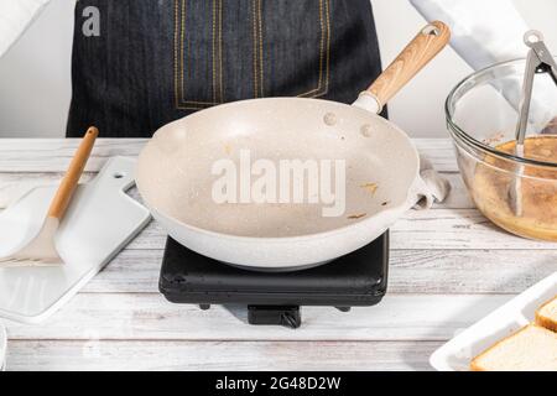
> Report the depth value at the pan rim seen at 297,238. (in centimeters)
118.0 cm
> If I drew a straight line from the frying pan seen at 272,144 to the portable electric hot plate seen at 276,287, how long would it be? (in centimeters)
22.2 cm
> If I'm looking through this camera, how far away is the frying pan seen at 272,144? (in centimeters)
140.3 cm
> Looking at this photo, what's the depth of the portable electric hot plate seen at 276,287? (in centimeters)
123.8 cm
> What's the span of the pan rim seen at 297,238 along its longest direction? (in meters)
0.273 m
